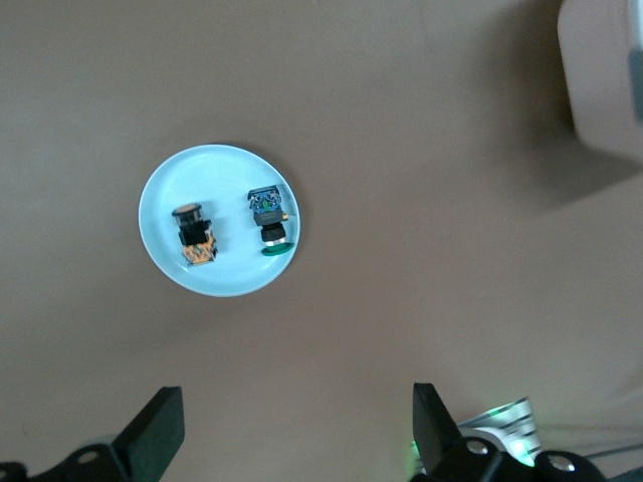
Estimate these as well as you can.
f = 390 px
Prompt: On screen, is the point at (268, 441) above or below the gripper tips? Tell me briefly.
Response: The point at (268, 441) appears below the gripper tips in the image.

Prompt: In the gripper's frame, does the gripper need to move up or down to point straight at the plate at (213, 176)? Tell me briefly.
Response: The gripper should go up.

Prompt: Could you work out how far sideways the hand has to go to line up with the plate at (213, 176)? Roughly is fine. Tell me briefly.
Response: Maybe 12 cm left.

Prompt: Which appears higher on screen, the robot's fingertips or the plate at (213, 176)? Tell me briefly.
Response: The plate at (213, 176) is higher in the frame.

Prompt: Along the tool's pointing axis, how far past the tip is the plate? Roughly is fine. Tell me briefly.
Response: Something like 30 cm.

